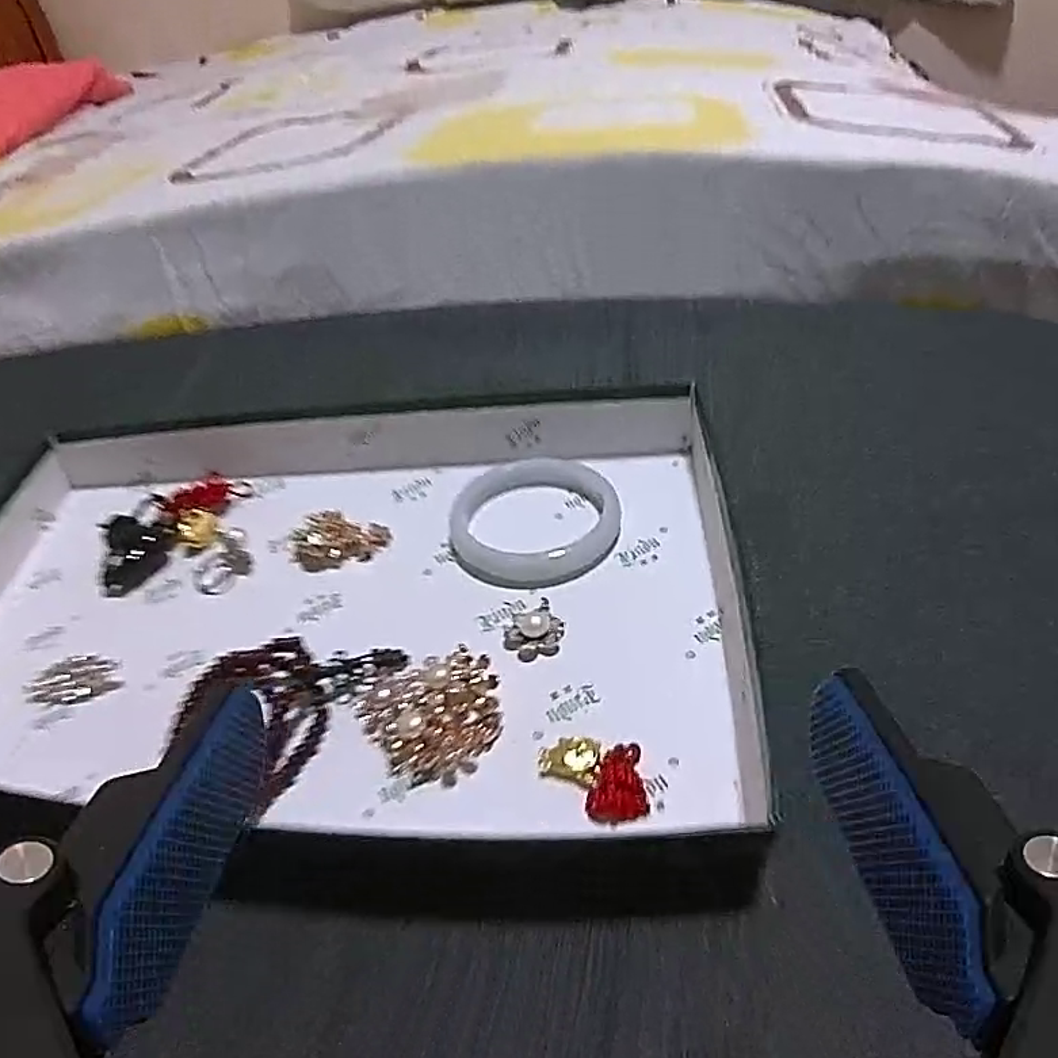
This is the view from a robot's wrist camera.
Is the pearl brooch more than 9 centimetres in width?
nope

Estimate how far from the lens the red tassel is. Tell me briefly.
Looks like 23.3 centimetres.

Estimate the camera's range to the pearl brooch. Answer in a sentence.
It's roughly 26.3 centimetres from the lens.

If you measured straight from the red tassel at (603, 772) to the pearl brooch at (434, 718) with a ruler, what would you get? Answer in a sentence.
I'd say 6.2 centimetres.

